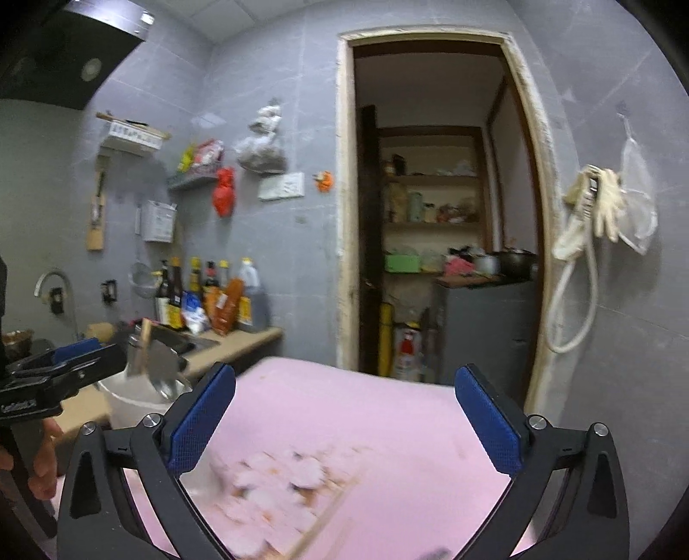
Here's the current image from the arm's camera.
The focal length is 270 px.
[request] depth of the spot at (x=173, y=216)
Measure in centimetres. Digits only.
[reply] 91.4
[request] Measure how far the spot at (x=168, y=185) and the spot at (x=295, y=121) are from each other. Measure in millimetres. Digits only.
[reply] 621
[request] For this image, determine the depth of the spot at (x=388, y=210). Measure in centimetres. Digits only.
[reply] 204.5
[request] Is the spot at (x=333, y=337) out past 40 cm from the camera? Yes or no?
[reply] Yes.
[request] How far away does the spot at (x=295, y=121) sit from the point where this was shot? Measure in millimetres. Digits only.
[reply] 846
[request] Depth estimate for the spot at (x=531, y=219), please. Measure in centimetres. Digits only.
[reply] 110.1
